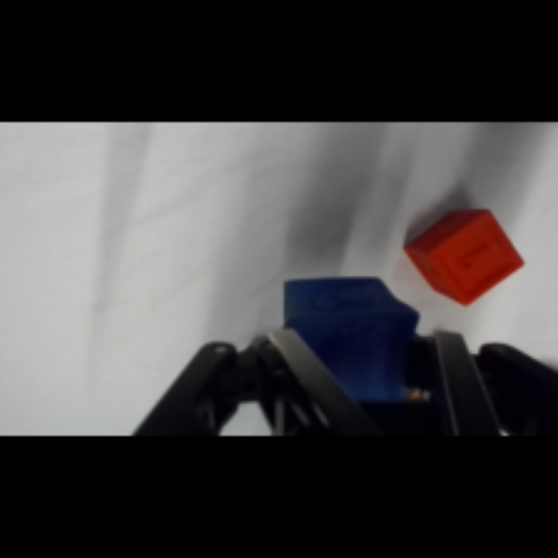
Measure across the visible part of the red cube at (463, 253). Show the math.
Actual size ≈ 8.2 cm
Opposite edges: (434, 213), (488, 287)
Size in the image = √((488 - 434)² + (287 - 213)²) = 92 px
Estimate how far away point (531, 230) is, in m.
0.278
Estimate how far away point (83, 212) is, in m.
0.281
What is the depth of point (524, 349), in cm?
30.2
